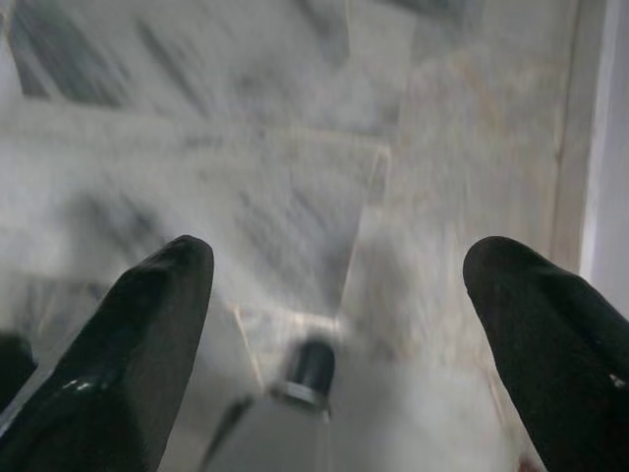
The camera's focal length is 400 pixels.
Operator: How far is point <299, 175> from where the picture was taken (millimeters)?
Robot: Approx. 705 mm.
Operator: Answer this for the image: point <198, 338> closer to the camera than point <415, 67>? Yes or no?
Robot: Yes.
Operator: Quick check: how far is point <323, 333> from point <198, 338> (millimeters)?
Robot: Approx. 581 mm.
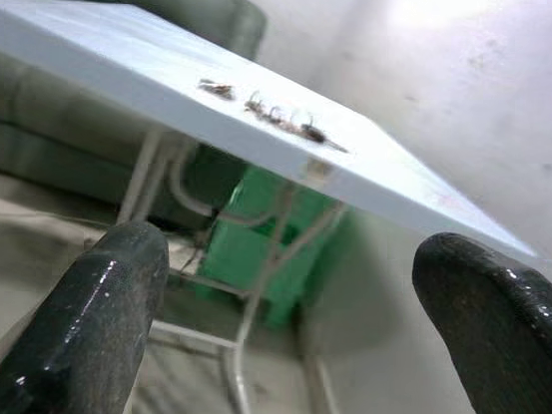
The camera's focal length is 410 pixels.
Operator: How far is point <537, 70> from where the picture was taken (millimeters)?
Robot: Approx. 909 mm.
Operator: Answer this for the image: point <523, 313> closer to the camera than point <333, 386>? Yes or no?
Robot: Yes.
Operator: Quick check: how far is point <531, 66> from point <523, 133> (millimeters)?
Robot: Approx. 166 mm.
